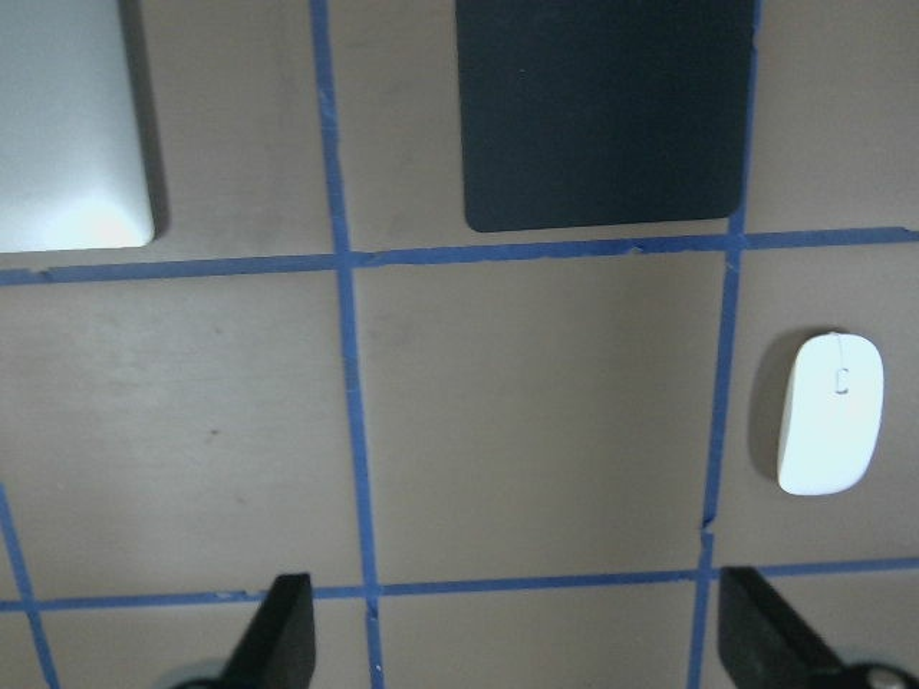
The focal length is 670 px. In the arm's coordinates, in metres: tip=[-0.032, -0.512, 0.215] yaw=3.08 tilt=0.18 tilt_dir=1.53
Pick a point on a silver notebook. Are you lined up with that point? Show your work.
Silver notebook: pixel (75, 193)
Spot straight below the gripper: (481, 334)
Error right in the image: about -0.211 m
Error up in the image: about 0.084 m
Image right, in the arm's axes = (cos(yaw), sin(yaw)) = (cos(3.08), sin(3.08)) = (-0.998, 0.062)
Image up, in the arm's axes = (-sin(yaw), cos(yaw)) = (-0.062, -0.998)
Move = error right * image right + error up * image up = -0.211 * (-0.998, 0.062) + 0.084 * (-0.062, -0.998) = (0.205, -0.097) m
Goal = tip + move = (-0.032, -0.512) + (0.205, -0.097) = (0.173, -0.609) m
Distance to move = sqrt(0.205^2 + (-0.097)^2) = 0.227 m
Lined up (within 0.02 m)? 0.227 >= 0.02, so no
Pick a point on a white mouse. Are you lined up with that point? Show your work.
White mouse: pixel (834, 398)
Spot straight below the gripper: (481, 334)
Error right in the image: about 0.204 m
Error up in the image: about -0.044 m
Image right, in the arm's axes = (cos(yaw), sin(yaw)) = (cos(3.08), sin(3.08)) = (-0.998, 0.062)
Image up, in the arm's axes = (-sin(yaw), cos(yaw)) = (-0.062, -0.998)
Move = error right * image right + error up * image up = 0.204 * (-0.998, 0.062) + (-0.044) * (-0.062, -0.998) = (-0.201, 0.057) m
Goal = tip + move = (-0.032, -0.512) + (-0.201, 0.057) = (-0.233, -0.455) m
Distance to move = sqrt((-0.201)^2 + 0.057^2) = 0.209 m
Lined up (within 0.02 m)? 0.209 >= 0.02, so no
